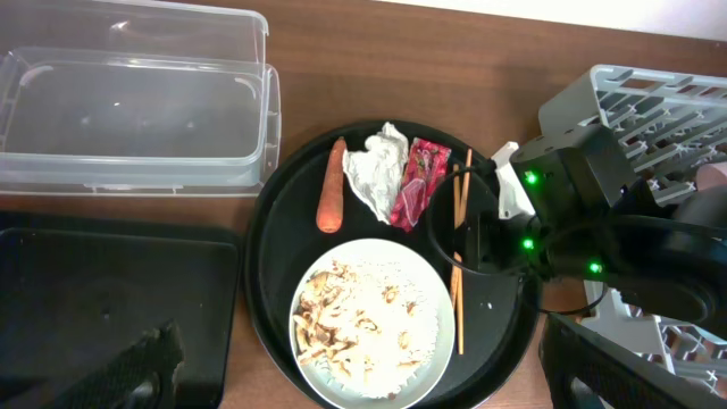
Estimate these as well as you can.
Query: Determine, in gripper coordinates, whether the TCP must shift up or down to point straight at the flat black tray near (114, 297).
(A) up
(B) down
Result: B
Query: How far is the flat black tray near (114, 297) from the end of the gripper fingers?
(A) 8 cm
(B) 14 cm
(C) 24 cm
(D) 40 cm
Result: D
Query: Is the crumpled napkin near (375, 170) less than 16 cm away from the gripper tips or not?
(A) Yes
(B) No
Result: B
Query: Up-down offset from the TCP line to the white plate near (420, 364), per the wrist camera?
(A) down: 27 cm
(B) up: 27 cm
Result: A
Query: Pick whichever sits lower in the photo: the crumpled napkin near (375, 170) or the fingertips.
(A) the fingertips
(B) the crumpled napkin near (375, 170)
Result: A
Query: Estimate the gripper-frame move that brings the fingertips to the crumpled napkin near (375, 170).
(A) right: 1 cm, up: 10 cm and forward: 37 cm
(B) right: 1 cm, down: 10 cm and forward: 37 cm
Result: B
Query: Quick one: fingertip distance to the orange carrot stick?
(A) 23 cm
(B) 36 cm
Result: B
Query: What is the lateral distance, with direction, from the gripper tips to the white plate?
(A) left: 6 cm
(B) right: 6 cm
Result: B
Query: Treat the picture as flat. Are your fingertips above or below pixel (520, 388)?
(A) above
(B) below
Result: A
